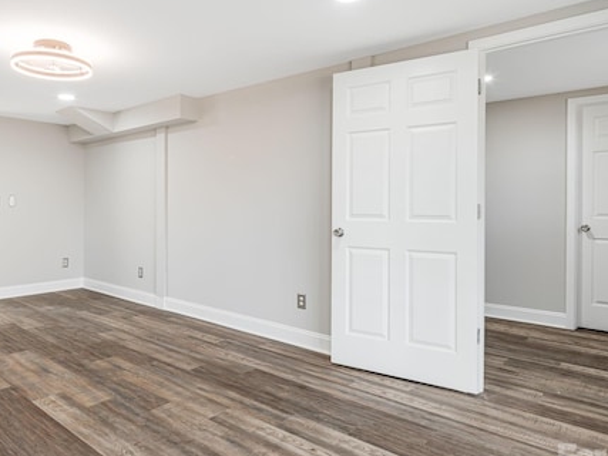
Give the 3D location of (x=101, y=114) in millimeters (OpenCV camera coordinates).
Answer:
(-2368, -1326, 4899)

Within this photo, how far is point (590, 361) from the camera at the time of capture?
363cm

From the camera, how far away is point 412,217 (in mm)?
3016

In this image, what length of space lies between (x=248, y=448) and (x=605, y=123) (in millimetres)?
4271

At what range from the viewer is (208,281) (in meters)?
4.39

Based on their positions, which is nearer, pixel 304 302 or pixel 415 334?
pixel 415 334

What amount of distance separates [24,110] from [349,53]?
151 inches

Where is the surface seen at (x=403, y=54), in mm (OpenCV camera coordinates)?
(673, -1201, 3162)

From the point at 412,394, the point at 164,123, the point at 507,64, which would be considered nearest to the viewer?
the point at 412,394

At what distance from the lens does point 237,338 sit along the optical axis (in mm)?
3853

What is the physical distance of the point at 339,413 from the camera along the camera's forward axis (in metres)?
2.52

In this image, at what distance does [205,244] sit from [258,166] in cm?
103

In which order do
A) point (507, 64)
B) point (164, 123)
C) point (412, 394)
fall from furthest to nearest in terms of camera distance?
point (164, 123)
point (507, 64)
point (412, 394)

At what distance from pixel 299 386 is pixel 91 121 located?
3854 millimetres

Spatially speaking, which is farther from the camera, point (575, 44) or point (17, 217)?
point (17, 217)

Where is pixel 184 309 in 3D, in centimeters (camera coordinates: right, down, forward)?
(-129, 87, 460)

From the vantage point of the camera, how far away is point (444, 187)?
2910 mm

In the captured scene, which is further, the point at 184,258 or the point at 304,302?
the point at 184,258

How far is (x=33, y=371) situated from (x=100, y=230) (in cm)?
304

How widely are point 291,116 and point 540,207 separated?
8.83 ft

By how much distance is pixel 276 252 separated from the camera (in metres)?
3.87

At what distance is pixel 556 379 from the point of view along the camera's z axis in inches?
126

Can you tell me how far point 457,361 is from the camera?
290cm
